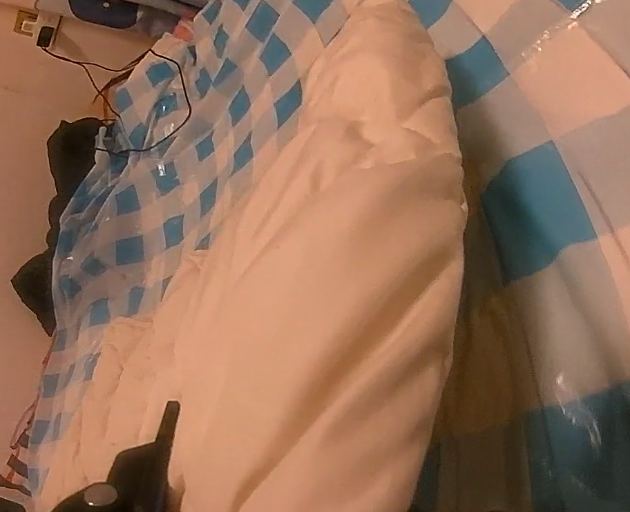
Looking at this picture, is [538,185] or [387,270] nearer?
[387,270]

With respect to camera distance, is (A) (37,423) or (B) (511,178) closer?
(B) (511,178)

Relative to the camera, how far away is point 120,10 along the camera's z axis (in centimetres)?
90.7

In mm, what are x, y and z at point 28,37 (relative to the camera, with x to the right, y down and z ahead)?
(-832, -723, 971)

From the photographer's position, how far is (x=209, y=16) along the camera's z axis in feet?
2.47

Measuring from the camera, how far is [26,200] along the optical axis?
1.01 m

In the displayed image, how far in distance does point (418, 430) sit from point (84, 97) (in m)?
1.48

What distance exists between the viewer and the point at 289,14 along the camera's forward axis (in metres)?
0.54

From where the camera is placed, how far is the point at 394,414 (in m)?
0.08

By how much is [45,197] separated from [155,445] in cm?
123.0

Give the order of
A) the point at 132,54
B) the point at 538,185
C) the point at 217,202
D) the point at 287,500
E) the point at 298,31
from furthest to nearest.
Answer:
1. the point at 132,54
2. the point at 217,202
3. the point at 298,31
4. the point at 538,185
5. the point at 287,500

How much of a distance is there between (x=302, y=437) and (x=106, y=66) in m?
1.36

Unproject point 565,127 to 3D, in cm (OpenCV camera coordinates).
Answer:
(11.8, -6.2, 16.7)

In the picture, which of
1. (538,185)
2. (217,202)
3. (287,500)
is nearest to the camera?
(287,500)

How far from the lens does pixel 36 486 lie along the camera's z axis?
2.004ft

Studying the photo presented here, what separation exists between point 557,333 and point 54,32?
1381 mm

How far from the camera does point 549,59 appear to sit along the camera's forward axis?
0.18 m

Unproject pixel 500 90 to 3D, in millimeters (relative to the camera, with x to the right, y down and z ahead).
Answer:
(105, -92, 207)

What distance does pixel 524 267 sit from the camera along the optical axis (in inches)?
6.65

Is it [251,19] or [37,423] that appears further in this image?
[37,423]

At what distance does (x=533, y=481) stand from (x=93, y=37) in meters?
1.37

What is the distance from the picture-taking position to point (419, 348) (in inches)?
3.36

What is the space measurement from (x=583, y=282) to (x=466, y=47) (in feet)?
0.56
